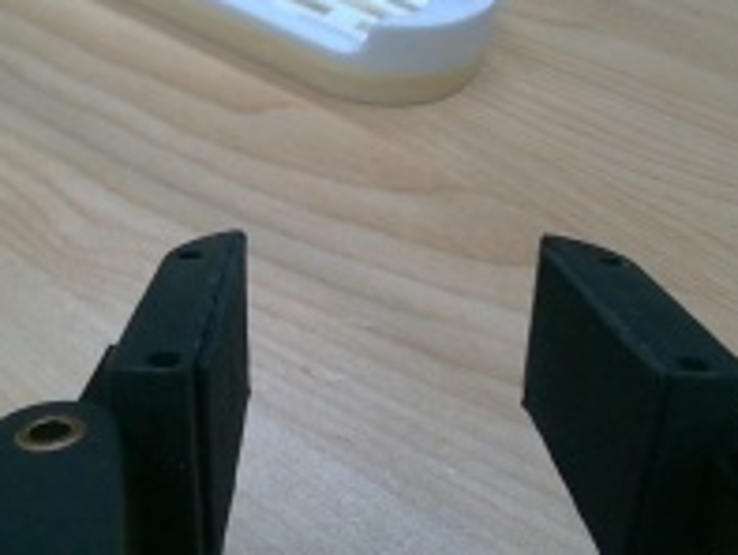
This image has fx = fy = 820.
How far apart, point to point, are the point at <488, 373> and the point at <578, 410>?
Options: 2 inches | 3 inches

3 inches

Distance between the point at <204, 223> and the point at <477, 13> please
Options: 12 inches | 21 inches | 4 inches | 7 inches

4 inches

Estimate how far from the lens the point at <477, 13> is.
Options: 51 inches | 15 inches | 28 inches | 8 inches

8 inches

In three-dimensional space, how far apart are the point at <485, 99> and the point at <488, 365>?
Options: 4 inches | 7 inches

4 inches

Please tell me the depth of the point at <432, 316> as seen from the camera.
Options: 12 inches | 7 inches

7 inches

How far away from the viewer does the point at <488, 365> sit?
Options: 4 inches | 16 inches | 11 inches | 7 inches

7 inches

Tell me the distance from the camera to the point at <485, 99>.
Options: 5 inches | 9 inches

9 inches

